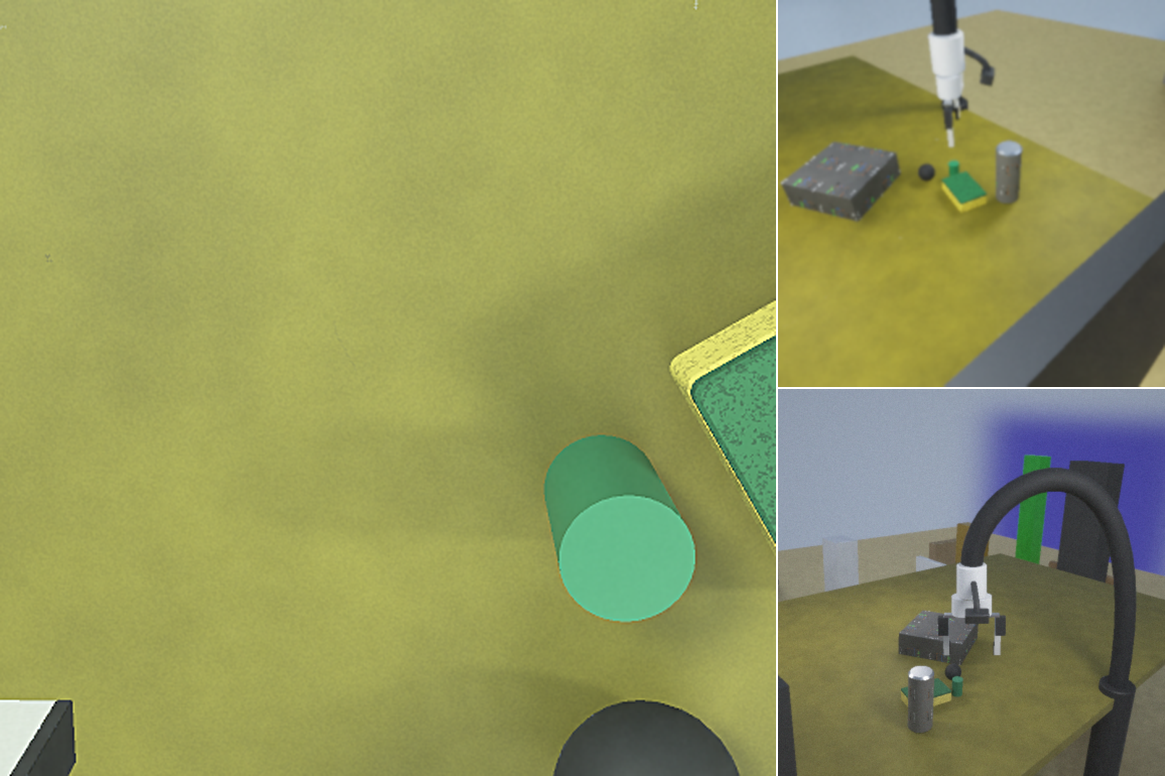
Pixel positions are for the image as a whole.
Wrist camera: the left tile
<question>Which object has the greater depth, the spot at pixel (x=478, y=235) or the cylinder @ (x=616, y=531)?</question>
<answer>the spot at pixel (x=478, y=235)</answer>
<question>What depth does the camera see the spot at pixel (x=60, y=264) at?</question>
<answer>approx. 234 millimetres</answer>
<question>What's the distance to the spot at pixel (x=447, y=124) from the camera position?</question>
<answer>approx. 220 millimetres</answer>
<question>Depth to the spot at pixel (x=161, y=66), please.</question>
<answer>approx. 222 millimetres</answer>
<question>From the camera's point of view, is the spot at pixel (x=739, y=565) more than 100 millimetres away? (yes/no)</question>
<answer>yes</answer>
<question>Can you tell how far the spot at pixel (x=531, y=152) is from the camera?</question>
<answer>approx. 220 millimetres</answer>
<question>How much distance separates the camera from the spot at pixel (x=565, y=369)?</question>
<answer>approx. 231 millimetres</answer>
